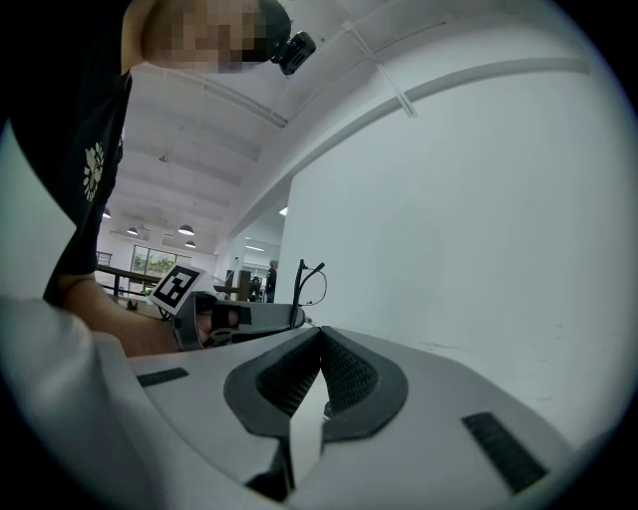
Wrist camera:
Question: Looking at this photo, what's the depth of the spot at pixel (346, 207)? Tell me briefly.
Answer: The distance from the camera to the spot at pixel (346, 207) is 702mm.

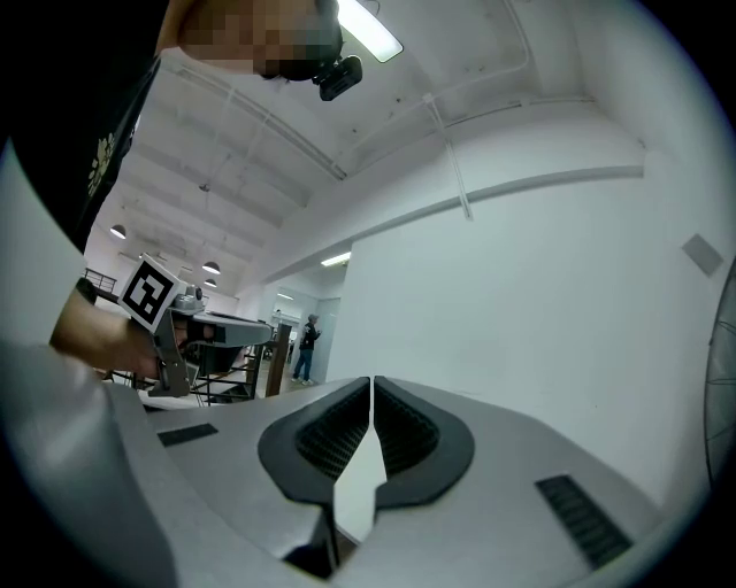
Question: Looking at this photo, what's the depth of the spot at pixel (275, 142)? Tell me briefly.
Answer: The distance from the camera to the spot at pixel (275, 142) is 1892mm.

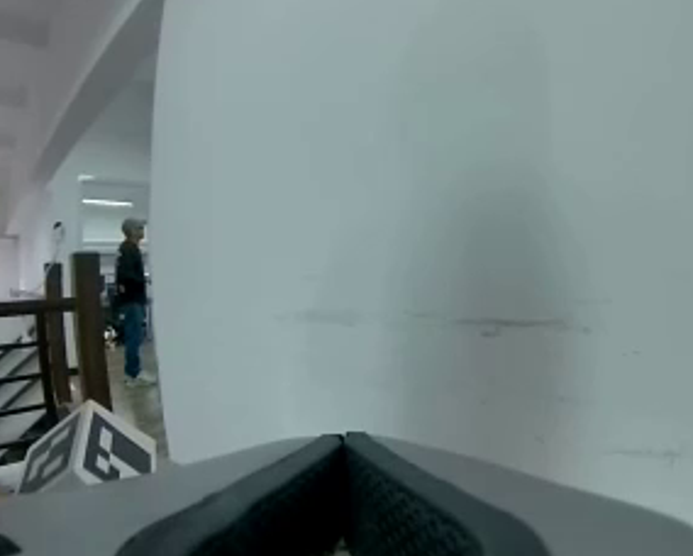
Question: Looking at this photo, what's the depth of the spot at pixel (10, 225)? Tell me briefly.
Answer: The distance from the camera to the spot at pixel (10, 225) is 4564mm.

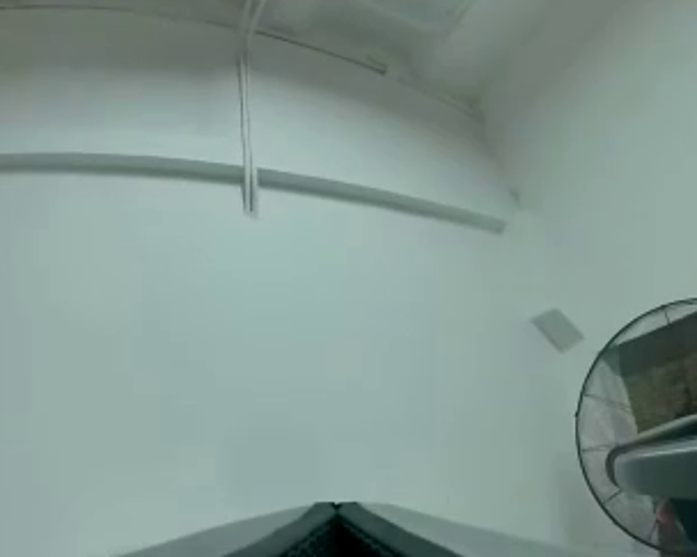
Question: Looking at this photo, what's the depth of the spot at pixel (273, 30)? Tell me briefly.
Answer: The distance from the camera to the spot at pixel (273, 30) is 1649mm.

